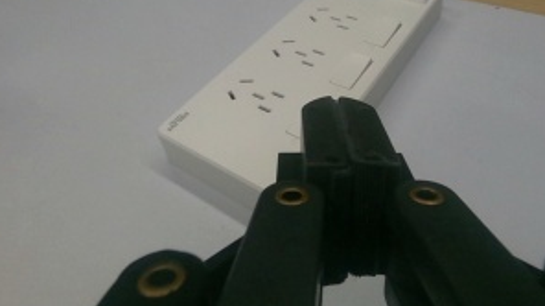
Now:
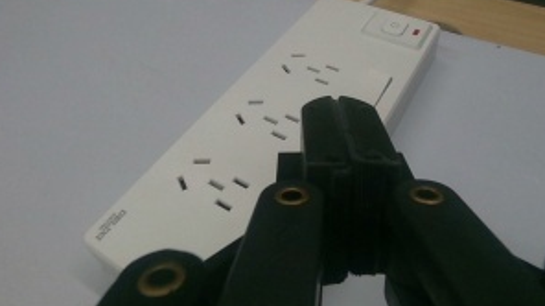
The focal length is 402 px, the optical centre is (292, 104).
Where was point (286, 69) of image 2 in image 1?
[313, 18]
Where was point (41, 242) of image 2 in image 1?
[119, 145]
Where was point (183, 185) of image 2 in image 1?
[232, 96]
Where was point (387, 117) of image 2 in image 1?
[396, 51]
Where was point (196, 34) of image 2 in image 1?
[234, 1]
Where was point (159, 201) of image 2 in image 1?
[214, 107]
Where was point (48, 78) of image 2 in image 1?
[113, 34]
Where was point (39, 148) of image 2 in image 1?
[111, 83]
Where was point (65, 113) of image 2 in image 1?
[129, 59]
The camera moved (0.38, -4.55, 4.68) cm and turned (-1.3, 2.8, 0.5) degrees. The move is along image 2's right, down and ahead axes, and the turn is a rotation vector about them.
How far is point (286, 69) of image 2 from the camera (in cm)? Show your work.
In image 1: (313, 18)
Lens distortion: small
Without the rotation = (313, 18) rotated by (1.3, -2.8, -0.5) degrees = (293, 8)
Parallax in y = 8 - 69 = -61 px
Pixels from centre = 8 - 104 = -96 px
Depth = (focal length × move down - pixels from centre × move ahead) / parallax = (402 × (-4.55) - (-96) × 4.68) / (-61) = (-1829.1 - (-449.28)) / (-61) = -1379.82 / (-61) = 22.6 cm
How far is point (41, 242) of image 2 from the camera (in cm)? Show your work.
In image 1: (119, 145)
Lens distortion: small
Without the rotation = (119, 145) rotated by (1.3, -2.8, -0.5) degrees = (96, 138)
Parallax in y = 138 - 242 = -104 px
Pixels from centre = 138 - 104 = 34 px
Depth = (focal length × move down - pixels from centre × move ahead) / parallax = (402 × (-4.55) - 34 × 4.68) / (-104) = (-1829.1 - 159.12) / (-104) = -1988.22 / (-104) = 19.1 cm
